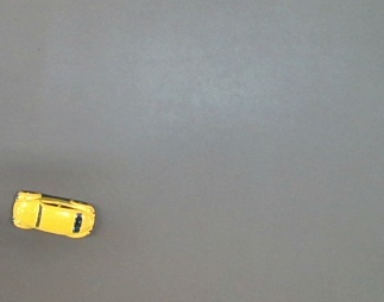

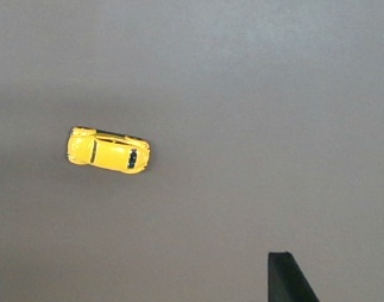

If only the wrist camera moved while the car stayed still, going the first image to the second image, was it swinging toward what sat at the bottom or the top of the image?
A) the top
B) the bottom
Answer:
B
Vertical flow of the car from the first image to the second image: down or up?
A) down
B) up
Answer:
B
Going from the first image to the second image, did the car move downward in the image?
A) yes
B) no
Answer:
B
